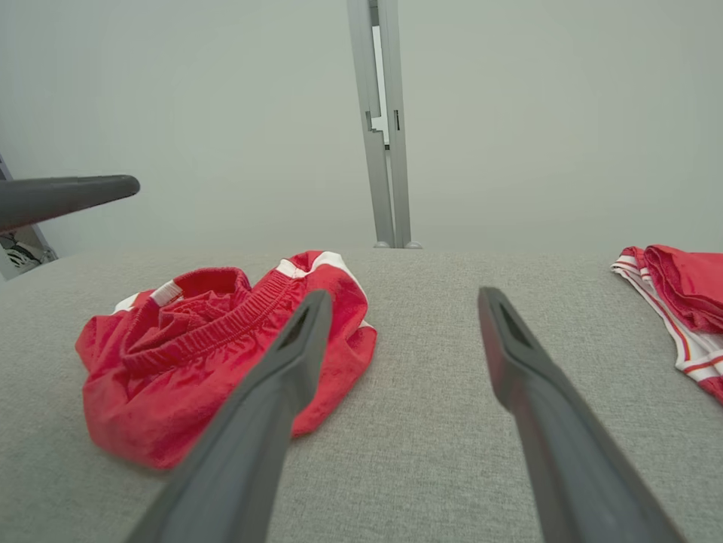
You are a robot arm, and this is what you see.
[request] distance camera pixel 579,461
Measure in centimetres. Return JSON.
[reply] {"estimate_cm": 6}
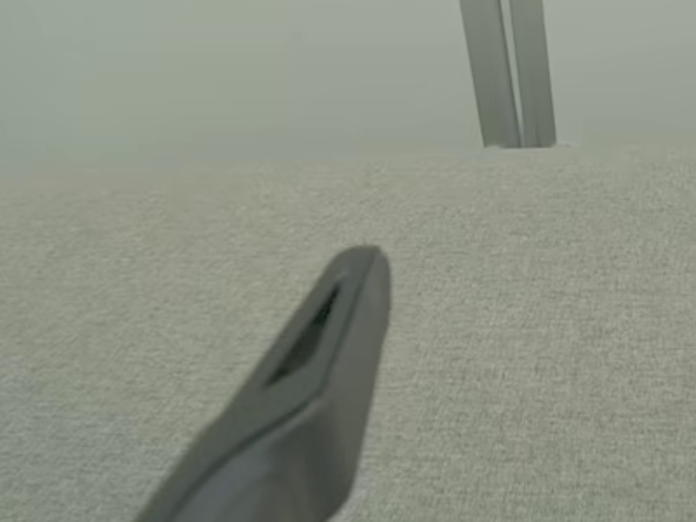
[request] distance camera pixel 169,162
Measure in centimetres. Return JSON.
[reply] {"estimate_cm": 100}
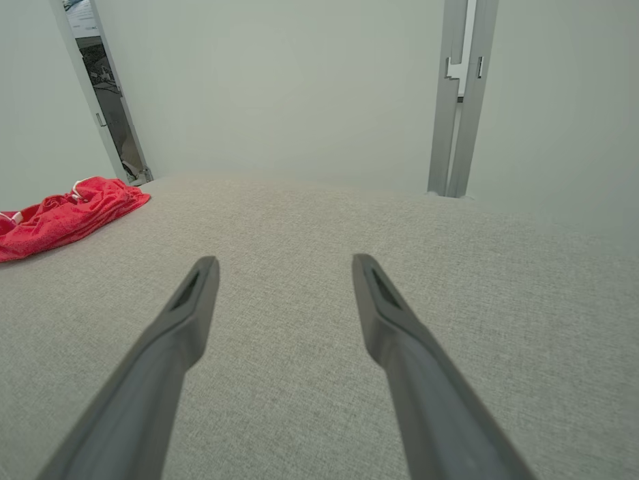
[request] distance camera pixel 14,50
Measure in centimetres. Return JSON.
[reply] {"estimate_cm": 65}
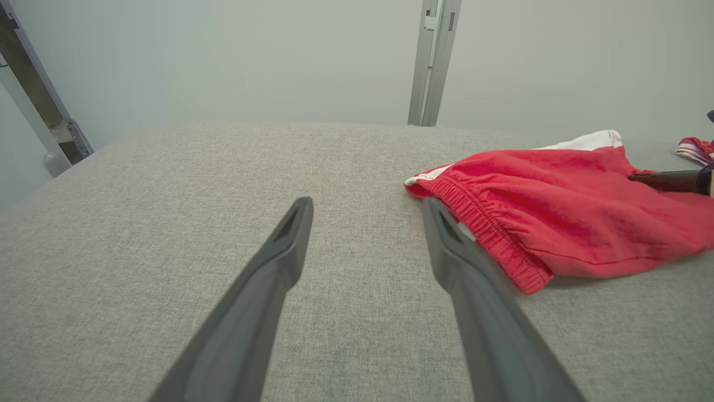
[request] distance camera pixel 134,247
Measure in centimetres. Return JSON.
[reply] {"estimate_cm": 22}
